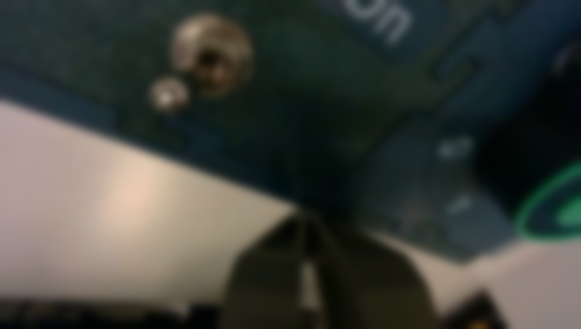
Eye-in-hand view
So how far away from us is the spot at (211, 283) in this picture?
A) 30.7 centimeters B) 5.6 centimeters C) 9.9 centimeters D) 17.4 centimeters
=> A
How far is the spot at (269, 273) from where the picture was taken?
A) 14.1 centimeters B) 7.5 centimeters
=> B
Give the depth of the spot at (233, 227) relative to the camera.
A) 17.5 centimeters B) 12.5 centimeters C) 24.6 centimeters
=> C
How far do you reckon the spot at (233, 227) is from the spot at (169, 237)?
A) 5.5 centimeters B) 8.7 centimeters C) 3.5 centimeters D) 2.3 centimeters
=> A
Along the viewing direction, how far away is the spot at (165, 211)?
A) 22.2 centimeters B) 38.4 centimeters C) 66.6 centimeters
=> A
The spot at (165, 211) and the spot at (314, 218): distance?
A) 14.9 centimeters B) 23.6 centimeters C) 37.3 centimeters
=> A
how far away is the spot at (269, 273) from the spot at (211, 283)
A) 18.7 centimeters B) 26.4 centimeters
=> B
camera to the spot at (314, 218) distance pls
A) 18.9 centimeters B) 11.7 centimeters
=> B
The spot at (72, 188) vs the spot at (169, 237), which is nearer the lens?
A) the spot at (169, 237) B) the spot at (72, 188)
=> B
